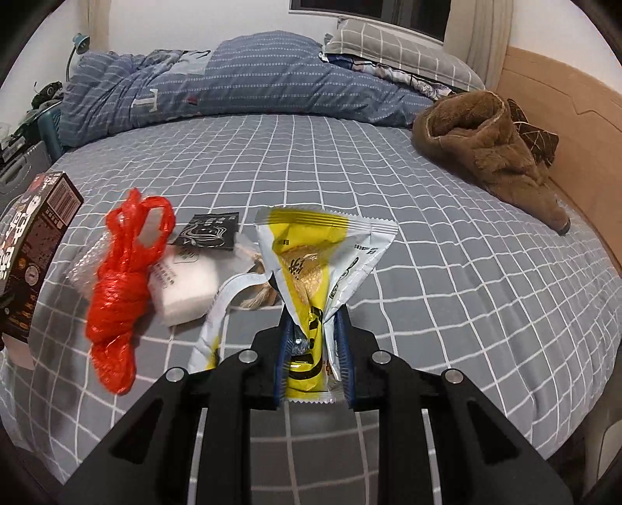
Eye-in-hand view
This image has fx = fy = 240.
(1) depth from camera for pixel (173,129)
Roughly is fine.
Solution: 576 millimeters
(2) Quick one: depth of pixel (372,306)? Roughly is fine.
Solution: 213 millimeters
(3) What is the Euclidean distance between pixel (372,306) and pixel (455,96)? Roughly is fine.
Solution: 563 millimeters
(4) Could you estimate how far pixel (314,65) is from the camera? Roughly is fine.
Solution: 583 millimeters
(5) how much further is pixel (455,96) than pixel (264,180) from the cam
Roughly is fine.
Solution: 64 millimeters
